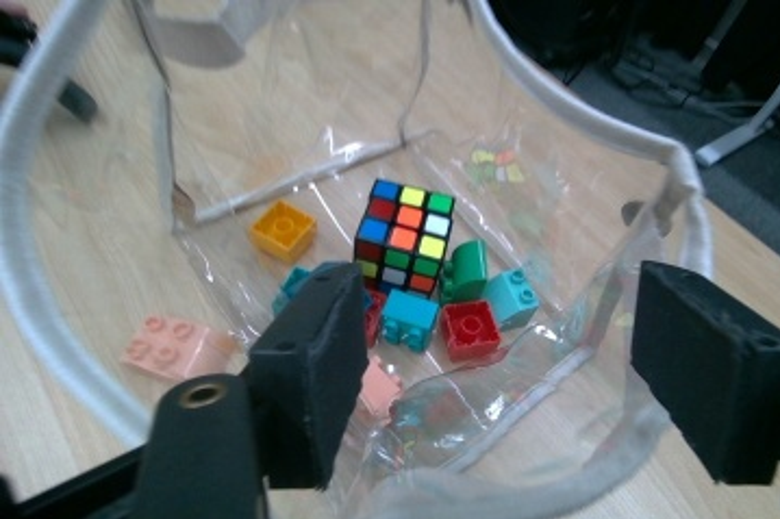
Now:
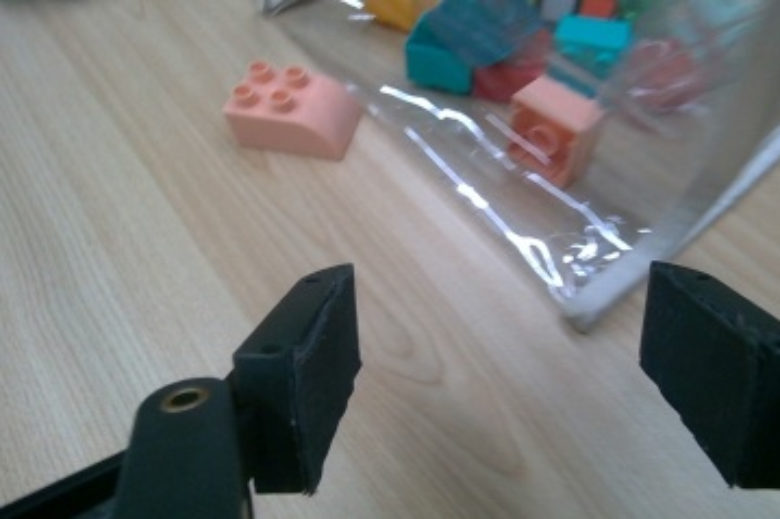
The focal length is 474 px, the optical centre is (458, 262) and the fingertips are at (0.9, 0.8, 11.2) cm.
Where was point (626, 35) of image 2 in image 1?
[434, 317]
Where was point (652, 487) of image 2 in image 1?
out of view
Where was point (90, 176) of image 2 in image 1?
out of view
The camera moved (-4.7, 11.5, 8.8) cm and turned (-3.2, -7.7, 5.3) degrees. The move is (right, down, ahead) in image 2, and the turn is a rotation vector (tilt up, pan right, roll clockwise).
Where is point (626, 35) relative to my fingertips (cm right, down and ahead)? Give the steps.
In image 1: (434, 317)
Lens distortion: small
With the camera's turn undone = (434, 317) rotated by (3.2, 7.7, -5.3) degrees = (502, 289)
Disparity in y = 289 − 35 = 254 px
Pixels from centre = 289 − 262 = 27 px
Depth = (focal length × move down − pixels from centre × move ahead) ÷ disparity = (474 × 11.5 − 27 × 8.8) ÷ 254 = (5451 − 237.6) ÷ 254 = 5213.4 ÷ 254 = 20.5 cm
Right of the camera = (x − centre x) × depth ÷ focal length = (626 − 458) × 20.5 ÷ 474 = 7.3 cm
Down from the camera = (y − centre y) × depth ÷ focal length = (35 − 262) × 20.5 ÷ 474 = -9.8 cm
From the fingertips = (right, down, depth) − fingertips = (7.3, -9.8, 20.5) − (0.9, 0.8, 11.2) = (6.4, -10.6, 9.3) cm
Between the fingers? no
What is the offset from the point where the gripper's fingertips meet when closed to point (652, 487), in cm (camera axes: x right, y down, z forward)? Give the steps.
In image 1: out of view, so can't triangulate
Estimated depth ≈ 13.9 cm
Right of the camera = (x − centre x) × depth ÷ focal length = (652 − 458) × 13.9 ÷ 474 = 5.7 cm
Down from the camera = (y − centre y) × depth ÷ focal length = (487 − 262) × 13.9 ÷ 474 = 6.6 cm
From the fingertips = (right, down, depth) − fingertips = (5.7, 6.6, 13.9) − (0.9, 0.8, 11.2) = (4.8, 5.8, 2.7) cm
Between the fingers? no
